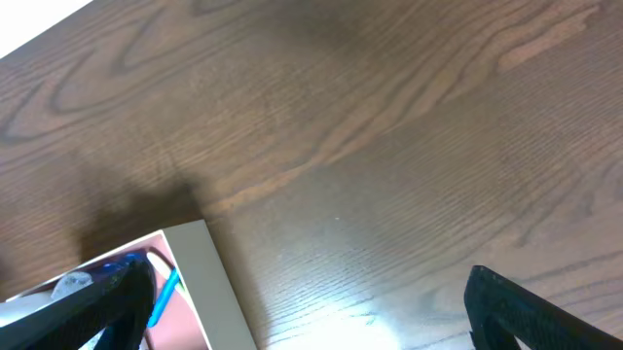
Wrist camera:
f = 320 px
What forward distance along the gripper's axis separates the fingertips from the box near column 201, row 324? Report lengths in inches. 5.6 in
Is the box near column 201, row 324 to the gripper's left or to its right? Left
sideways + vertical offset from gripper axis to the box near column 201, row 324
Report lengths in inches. 4.1 in left, then 7.4 in down
